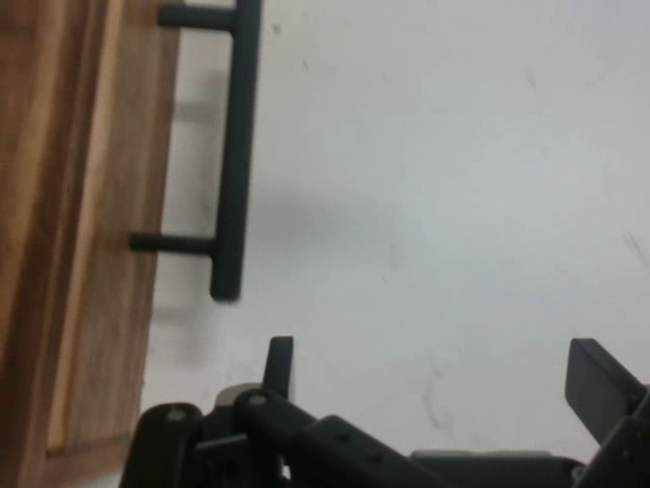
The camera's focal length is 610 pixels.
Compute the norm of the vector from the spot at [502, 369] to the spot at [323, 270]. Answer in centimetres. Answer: about 11.4cm
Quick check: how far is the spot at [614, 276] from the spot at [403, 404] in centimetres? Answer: about 14.7cm
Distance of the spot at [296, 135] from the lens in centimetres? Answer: about 39.5cm
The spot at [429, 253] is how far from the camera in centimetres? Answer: about 36.0cm
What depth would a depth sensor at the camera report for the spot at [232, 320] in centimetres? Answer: about 34.8cm
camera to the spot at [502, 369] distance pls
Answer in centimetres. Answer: about 34.3cm
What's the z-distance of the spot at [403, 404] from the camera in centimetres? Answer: about 33.6cm
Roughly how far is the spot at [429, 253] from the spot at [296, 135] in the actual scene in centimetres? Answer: about 11.5cm
